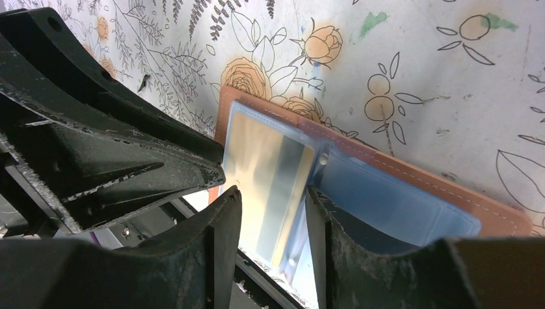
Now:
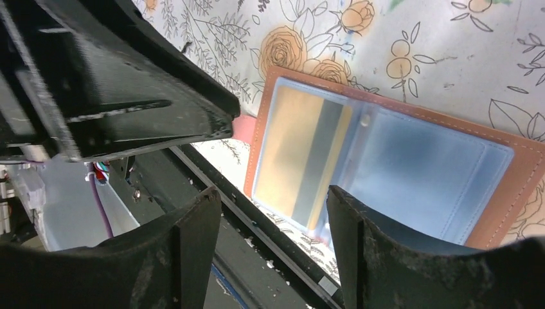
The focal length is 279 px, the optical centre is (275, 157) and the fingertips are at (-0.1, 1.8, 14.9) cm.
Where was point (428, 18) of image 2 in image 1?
[410, 48]
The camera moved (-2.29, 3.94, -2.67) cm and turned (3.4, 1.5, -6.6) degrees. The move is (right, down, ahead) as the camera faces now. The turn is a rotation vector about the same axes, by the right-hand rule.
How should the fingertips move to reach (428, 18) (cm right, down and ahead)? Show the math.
In image 1: (410, 48)
Lens distortion: small
Corrected for the turn = (410, 48) rotated by (-3.4, -1.5, 6.6) degrees = (409, 83)
Disparity in y = 83 - 18 = 65 px
Pixels from centre = 83 - 157 = -74 px
Depth = (focal length × move down - pixels from centre × move ahead) / disparity = (279 × 3.94 - (-74) × (-2.67)) / 65 = (1099.26 - 197.58) / 65 = 901.68 / 65 = 13.9 cm
Right of the camera ≈ 7.8 cm
Down from the camera ≈ -7.0 cm
Offset = (right, down, depth) - fingertips = (7.8, -7.0, 13.9) - (-0.1, 1.8, 14.9) = (7.9, -8.8, -1.0) cm
If I closed now, would that point be between the fingertips? no
